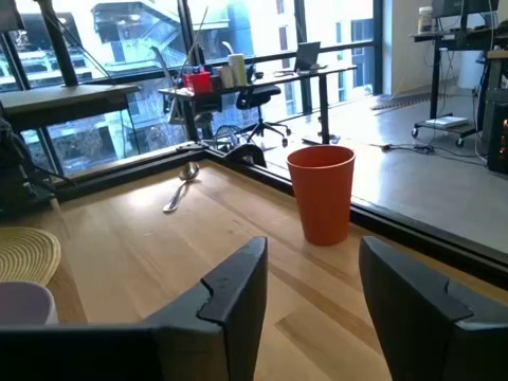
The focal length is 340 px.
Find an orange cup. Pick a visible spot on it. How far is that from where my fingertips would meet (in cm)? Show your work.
Where the fingertips would meet: pixel (319, 249), depth: about 10.9 cm
Orange cup: pixel (322, 195), depth: about 37.8 cm
Ahead = object depth - fingertip depth = 37.8 - 10.9 = 26.9 cm
Right of the fingertips: about 2.9 cm
Down from the fingertips: about -1.4 cm
Straight-line distance = sqrt(ahead^2 + right^2 + down^2) = sqrt(26.9^2 + 2.9^2 + (-1.4)^2) = 27.1 cm
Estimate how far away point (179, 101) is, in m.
2.62
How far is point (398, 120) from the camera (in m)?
4.13
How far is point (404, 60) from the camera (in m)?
5.25
